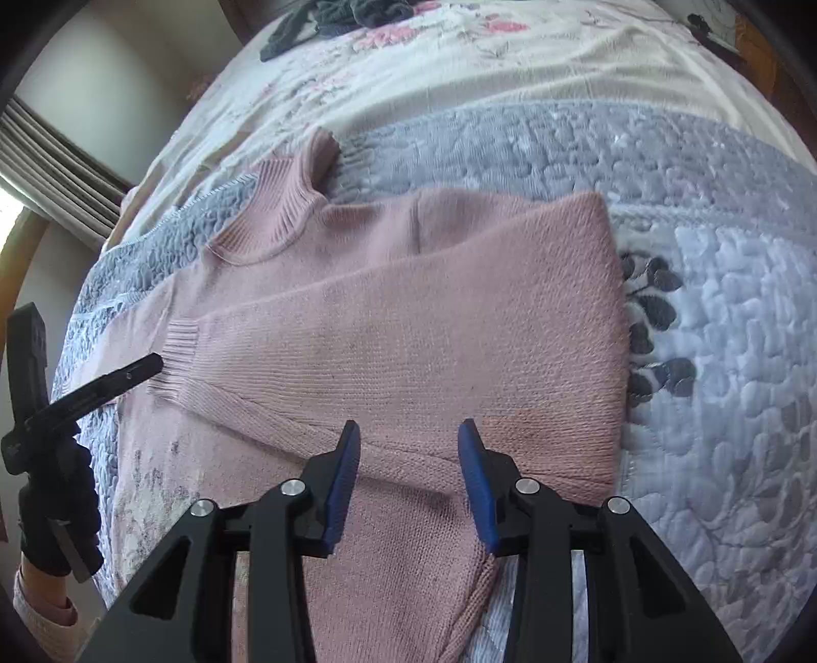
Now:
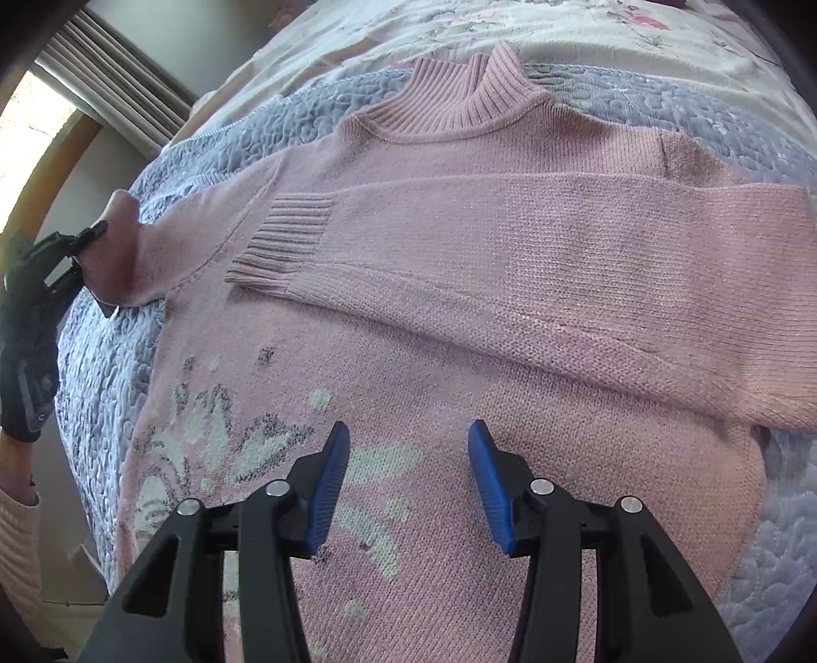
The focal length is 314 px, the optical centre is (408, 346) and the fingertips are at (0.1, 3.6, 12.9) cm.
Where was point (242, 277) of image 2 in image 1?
[156, 390]
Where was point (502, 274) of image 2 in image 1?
[275, 385]
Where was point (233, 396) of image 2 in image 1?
[162, 475]
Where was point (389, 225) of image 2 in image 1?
[225, 348]
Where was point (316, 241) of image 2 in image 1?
[191, 362]
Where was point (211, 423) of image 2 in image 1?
[154, 494]
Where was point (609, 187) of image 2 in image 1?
[353, 286]
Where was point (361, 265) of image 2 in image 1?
[210, 383]
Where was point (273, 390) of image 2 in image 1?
[180, 470]
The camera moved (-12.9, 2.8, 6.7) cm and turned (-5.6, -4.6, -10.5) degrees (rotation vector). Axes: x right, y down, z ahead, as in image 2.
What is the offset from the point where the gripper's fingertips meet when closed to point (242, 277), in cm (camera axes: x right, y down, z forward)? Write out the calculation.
Same point in image 1: (156, 390)
Lens distortion: too large to triangulate
Depth by eye: about 21.5 cm
Right of the camera: about -13.0 cm
Down from the camera: about -5.4 cm
Offset = (right, down, depth) - fingertips = (-13.0, -5.4, 21.5) - (0.1, 3.6, 12.9) = (-13.1, -9.0, 8.6) cm
Between the fingers? no
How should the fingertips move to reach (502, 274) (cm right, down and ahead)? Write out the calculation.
Same point in image 1: (275, 385)
Lens distortion: too large to triangulate
Depth by eye: about 15.3 cm
Right of the camera: about 4.8 cm
Down from the camera: about -3.7 cm
Offset = (right, down, depth) - fingertips = (4.8, -3.7, 15.3) - (0.1, 3.6, 12.9) = (4.7, -7.3, 2.4) cm
Between the fingers? no
